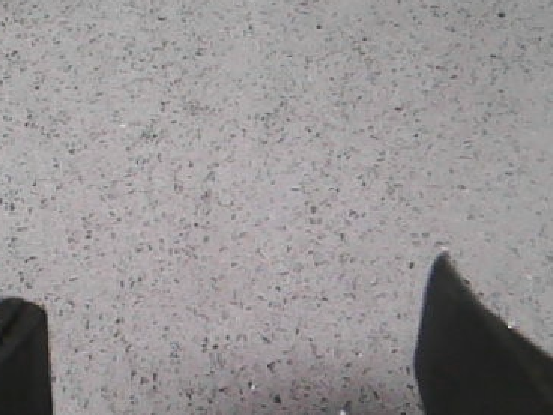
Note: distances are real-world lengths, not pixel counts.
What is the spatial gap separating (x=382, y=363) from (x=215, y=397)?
0.06 meters

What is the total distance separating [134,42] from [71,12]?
0.03 meters

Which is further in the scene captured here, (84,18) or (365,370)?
(84,18)

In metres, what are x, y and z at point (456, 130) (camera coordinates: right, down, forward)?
(0.074, -0.032, 0.311)

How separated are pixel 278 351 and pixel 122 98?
12.1cm

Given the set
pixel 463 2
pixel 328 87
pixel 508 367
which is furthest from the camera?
pixel 463 2

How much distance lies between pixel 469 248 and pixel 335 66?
0.09 m

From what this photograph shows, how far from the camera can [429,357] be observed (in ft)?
0.37

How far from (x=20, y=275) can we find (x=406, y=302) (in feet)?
0.46

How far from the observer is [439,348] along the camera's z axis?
0.355 ft

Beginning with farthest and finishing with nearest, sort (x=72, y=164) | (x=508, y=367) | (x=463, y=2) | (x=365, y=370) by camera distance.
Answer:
(x=463, y=2) > (x=72, y=164) > (x=365, y=370) > (x=508, y=367)

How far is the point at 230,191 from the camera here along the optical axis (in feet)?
0.95

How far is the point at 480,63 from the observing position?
32.7 cm

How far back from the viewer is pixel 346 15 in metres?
0.33

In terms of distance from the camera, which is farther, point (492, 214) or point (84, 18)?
point (84, 18)

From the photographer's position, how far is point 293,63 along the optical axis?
1.044 ft

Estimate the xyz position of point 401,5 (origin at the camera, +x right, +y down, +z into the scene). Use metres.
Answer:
(0.057, -0.092, 0.338)

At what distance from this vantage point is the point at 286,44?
0.32 metres

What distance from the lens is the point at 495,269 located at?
28.6 cm

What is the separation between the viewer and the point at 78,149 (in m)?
0.29

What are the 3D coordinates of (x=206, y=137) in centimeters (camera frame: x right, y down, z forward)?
(-2.8, -2.8, 29.8)

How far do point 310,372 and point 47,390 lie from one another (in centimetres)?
15.8

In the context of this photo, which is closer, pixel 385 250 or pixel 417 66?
pixel 385 250
